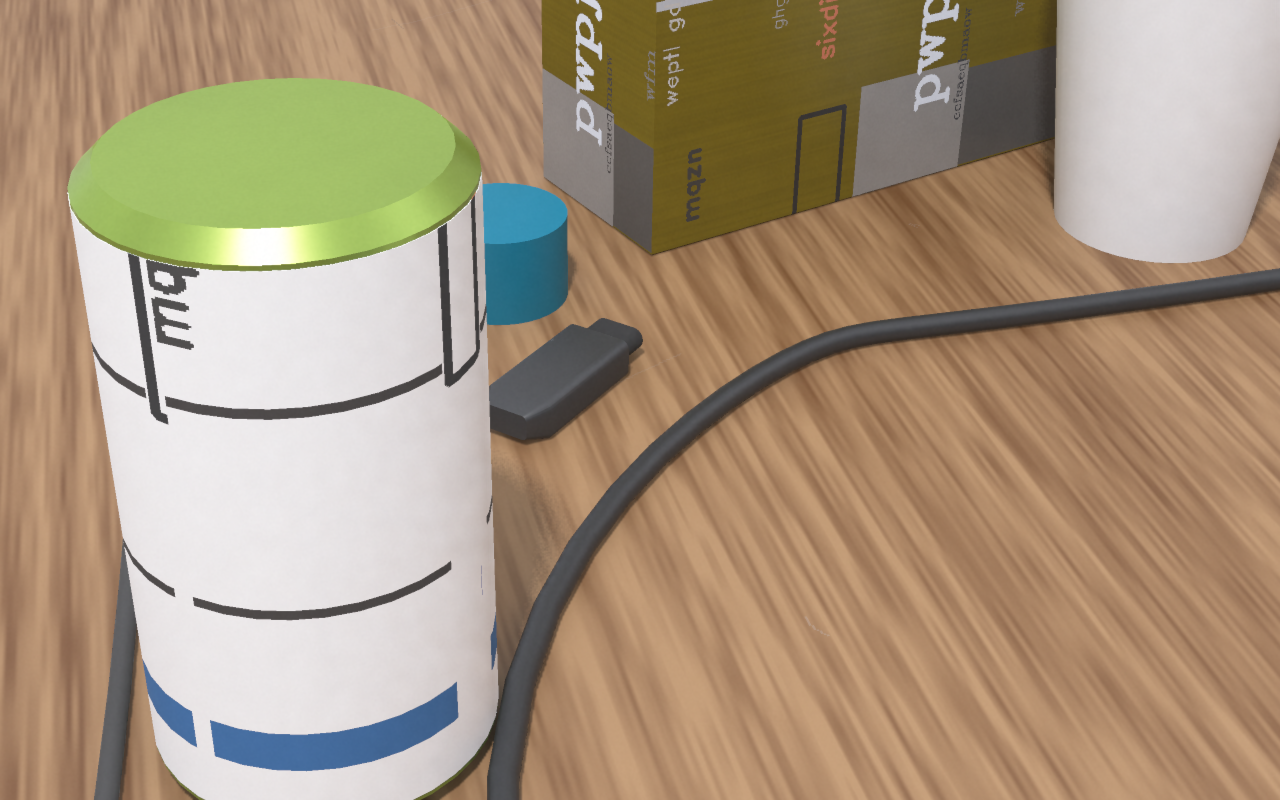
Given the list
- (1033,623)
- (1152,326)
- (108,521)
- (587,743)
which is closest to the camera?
(587,743)

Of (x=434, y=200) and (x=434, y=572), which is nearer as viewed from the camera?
(x=434, y=200)

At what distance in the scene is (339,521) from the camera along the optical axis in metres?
0.305

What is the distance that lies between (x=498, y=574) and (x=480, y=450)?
88mm

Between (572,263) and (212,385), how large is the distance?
249mm

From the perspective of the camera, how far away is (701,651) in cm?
38.9

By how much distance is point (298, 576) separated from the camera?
30.9 cm

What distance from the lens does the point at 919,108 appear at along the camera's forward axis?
22.36 inches

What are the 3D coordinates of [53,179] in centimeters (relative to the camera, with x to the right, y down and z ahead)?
(-17.8, -6.7, 57.3)

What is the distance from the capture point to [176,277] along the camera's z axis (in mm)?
281

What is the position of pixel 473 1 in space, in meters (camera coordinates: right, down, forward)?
(-0.062, -0.149, 0.708)

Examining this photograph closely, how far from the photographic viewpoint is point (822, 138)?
551 millimetres

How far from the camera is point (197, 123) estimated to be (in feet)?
1.023

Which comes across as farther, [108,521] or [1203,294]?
[1203,294]

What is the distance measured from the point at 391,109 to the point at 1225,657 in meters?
0.205

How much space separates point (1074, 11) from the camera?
51.5 centimetres

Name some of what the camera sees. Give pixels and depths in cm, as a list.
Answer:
- plug (561, 379): 45.8 cm
